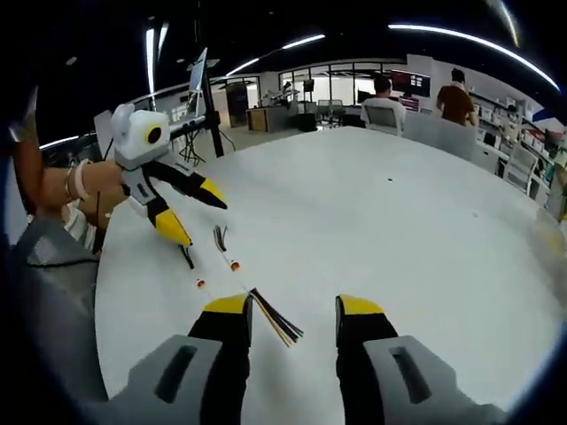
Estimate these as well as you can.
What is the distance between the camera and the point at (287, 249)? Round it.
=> Approx. 23 cm.
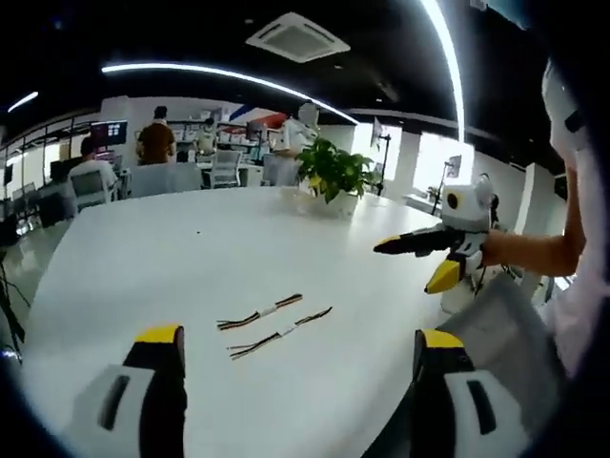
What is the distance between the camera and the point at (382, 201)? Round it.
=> Approx. 164 cm.
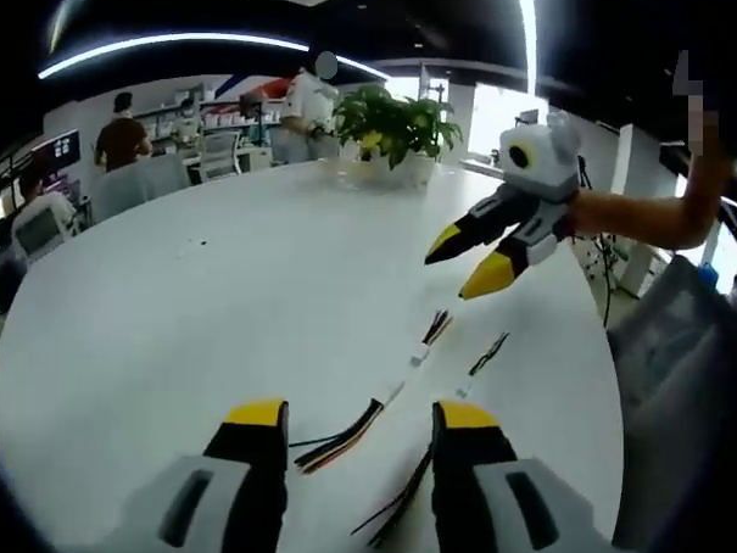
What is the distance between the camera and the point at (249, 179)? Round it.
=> Approx. 82 cm.
